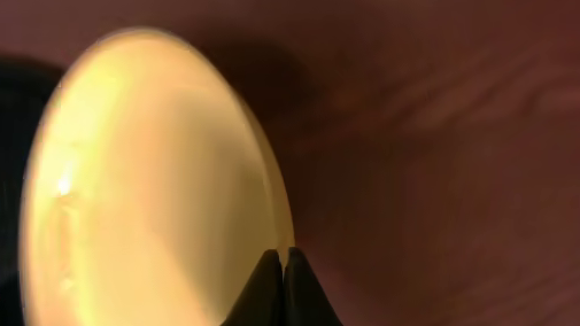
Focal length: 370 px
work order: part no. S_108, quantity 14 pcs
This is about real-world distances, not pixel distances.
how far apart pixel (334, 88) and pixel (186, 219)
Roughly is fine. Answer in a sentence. It comes to 8 in.
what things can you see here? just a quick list a pale yellow rounded object, black gripper tips, a dark reddish-brown surface, something black at the left edge
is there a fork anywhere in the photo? no, there isn't one
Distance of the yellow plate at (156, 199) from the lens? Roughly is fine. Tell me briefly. 5 in from the camera.
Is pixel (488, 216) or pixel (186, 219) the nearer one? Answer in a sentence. Pixel (186, 219) is closest.
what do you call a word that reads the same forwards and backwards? It's called a palindrome.
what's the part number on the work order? The part number is S_108.
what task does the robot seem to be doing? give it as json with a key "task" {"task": "reaching for or gripping the edge of a pale yellow plate-like object"}
